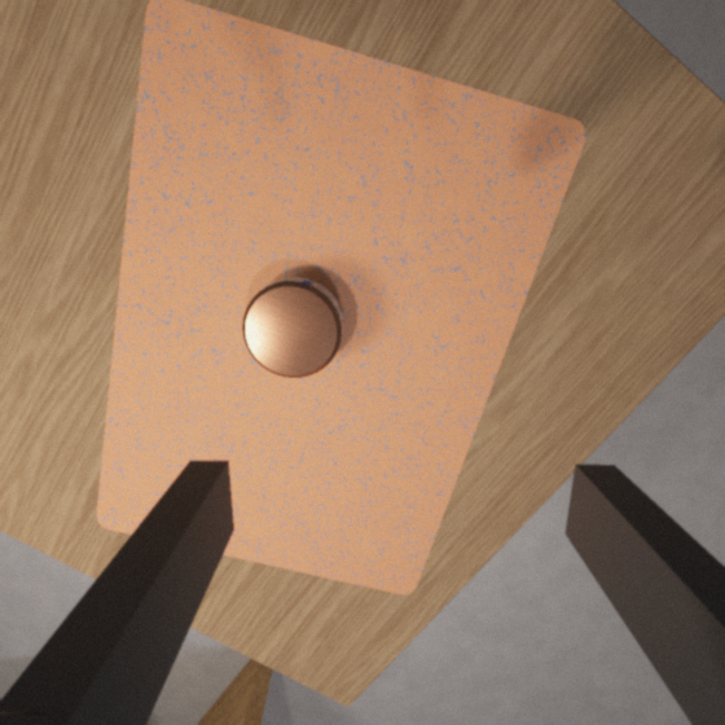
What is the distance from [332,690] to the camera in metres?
0.554

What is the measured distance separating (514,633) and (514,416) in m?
1.194

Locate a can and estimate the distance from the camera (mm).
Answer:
[293, 328], 378 mm

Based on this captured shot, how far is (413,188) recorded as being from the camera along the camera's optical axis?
0.376m

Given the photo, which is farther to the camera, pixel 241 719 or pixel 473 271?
pixel 241 719

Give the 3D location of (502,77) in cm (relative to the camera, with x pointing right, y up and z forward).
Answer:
(11.0, 22.3, 35.1)

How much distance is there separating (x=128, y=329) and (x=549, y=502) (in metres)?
1.120

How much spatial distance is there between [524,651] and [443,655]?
24.3 cm

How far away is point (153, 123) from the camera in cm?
36.4

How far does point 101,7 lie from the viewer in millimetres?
341

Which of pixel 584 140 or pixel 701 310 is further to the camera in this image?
pixel 701 310

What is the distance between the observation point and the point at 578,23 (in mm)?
340

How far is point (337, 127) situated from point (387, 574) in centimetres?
44.8

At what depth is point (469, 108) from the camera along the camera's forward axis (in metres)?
0.358

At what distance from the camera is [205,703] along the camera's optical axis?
1427mm

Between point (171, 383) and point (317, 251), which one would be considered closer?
point (317, 251)

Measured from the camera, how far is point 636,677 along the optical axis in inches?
53.91

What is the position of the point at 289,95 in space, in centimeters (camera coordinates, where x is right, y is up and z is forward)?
(-5.8, 21.2, 35.6)
